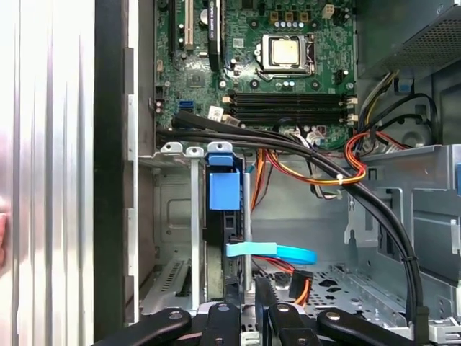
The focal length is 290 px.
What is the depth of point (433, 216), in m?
0.277
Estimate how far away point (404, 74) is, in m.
0.348
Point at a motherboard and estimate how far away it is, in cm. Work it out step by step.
Position in the image: (260, 64)
Edge pixels: (155, 74), (354, 74)
Span in the image = 354 - 155 = 199 px
Real span ≈ 24.5 cm
Depth = focal length * real span / span in the image = 290 * 24.5 / 199 = 35.7 cm
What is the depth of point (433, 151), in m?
0.215
